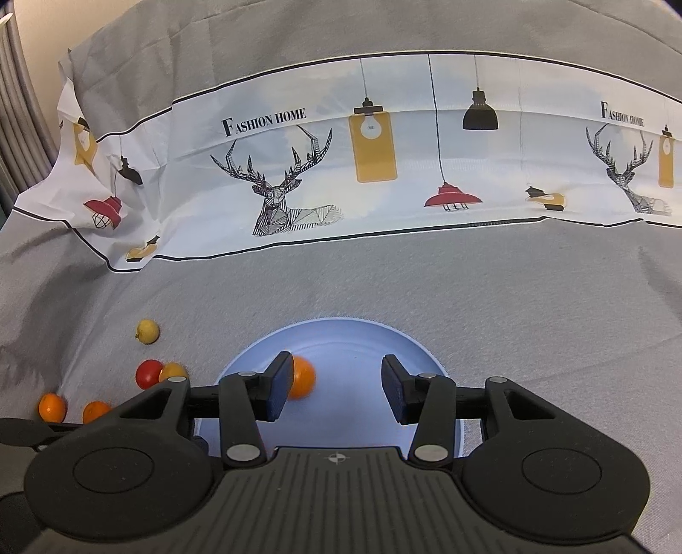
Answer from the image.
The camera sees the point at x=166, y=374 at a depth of 10.1 inches.
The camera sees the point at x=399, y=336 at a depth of 10.0 inches.
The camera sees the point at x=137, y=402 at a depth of 2.8 inches.
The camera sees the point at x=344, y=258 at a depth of 14.2 inches.
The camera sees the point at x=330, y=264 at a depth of 14.1 inches.
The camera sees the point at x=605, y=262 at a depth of 11.2 inches.
